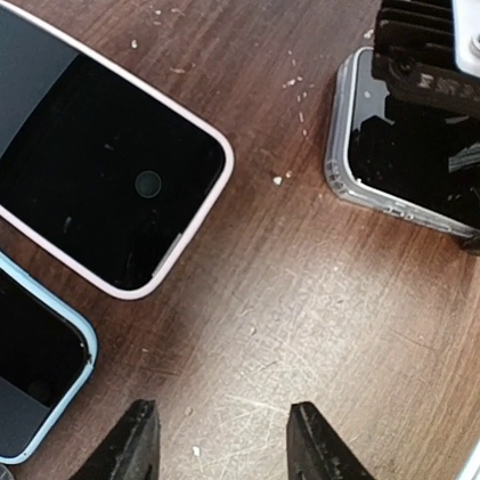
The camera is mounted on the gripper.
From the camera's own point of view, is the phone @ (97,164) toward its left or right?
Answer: Left
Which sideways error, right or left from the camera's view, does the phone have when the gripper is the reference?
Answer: Left
